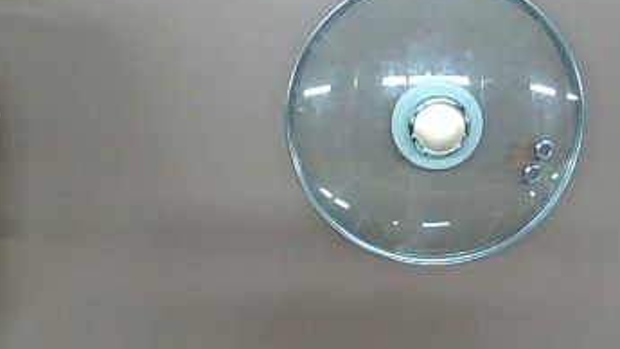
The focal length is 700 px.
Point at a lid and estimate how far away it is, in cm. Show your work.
Pixel: (435, 94)
Opposite edges: (286, 116), (583, 116)
Size in the image = 583 - 286 = 297 px
Physical size ~ 24.0 cm
Distance = focal length * physical size / size in the image = 700 * 24.0 / 297 = 56.6 cm
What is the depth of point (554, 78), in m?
0.558
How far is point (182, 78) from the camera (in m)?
0.578
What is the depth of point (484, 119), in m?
0.565
